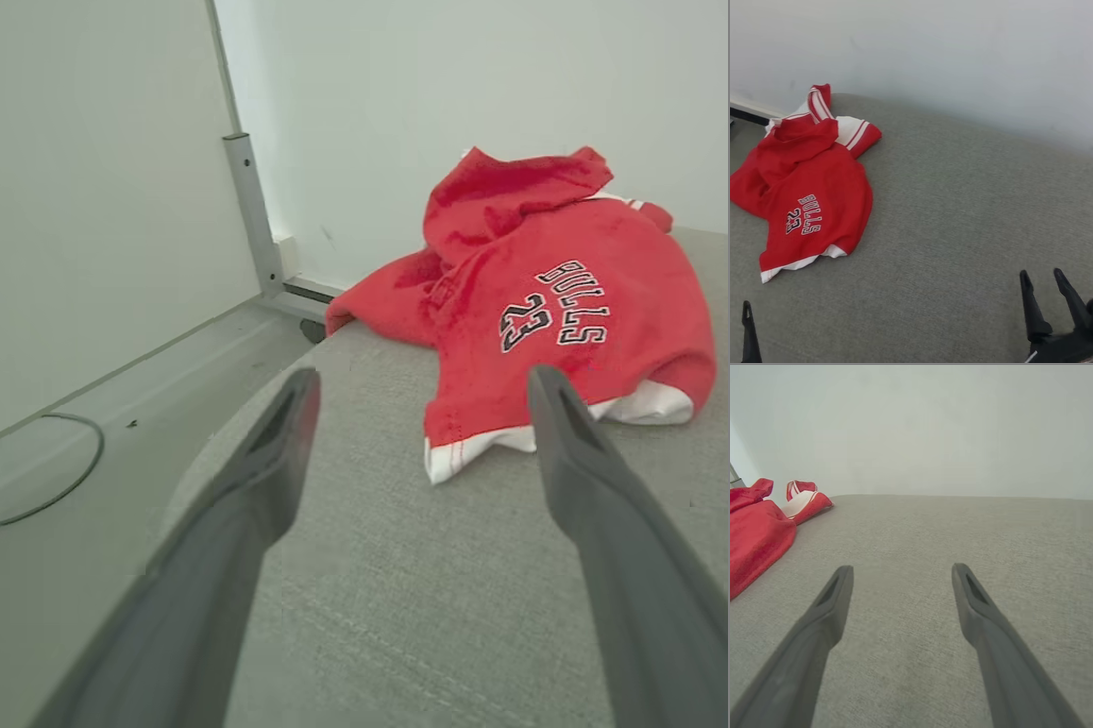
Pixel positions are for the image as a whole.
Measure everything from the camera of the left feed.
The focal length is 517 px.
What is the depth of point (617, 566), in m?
0.068
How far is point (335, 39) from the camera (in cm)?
81.0
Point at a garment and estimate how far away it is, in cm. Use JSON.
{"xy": [556, 302], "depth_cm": 27.4}
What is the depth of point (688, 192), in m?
0.678
